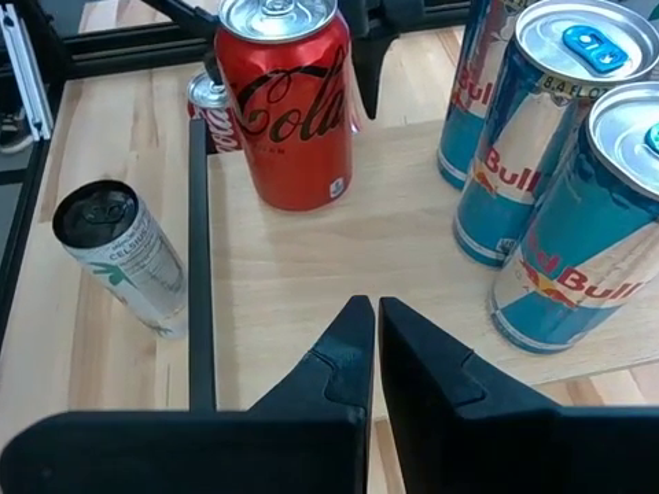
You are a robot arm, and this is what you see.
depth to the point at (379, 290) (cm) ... 26
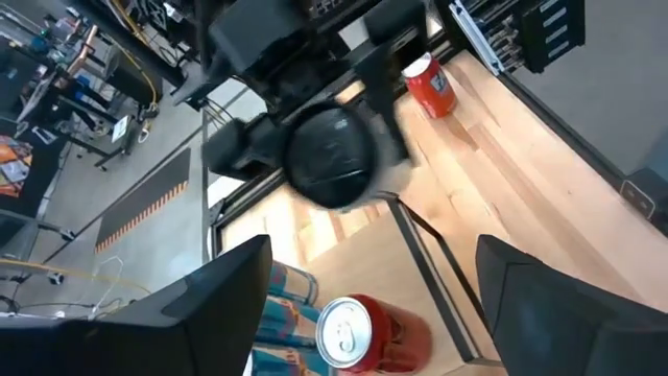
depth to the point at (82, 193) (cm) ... 415
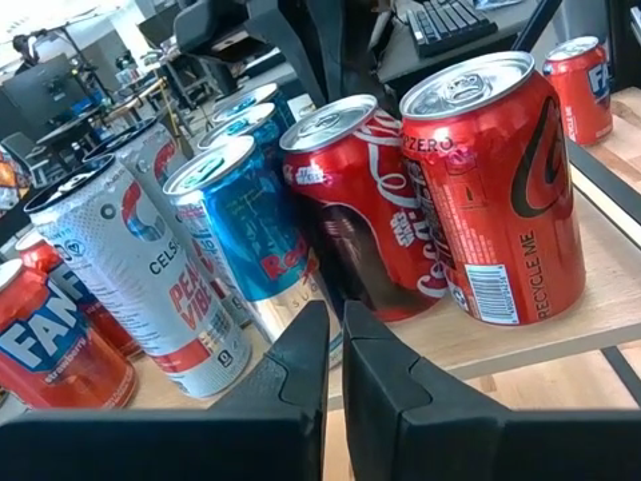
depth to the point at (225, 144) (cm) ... 22
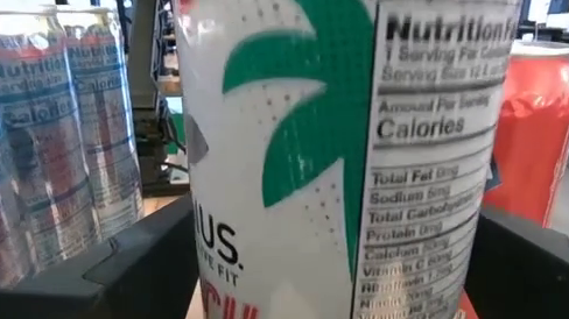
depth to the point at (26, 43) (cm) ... 11
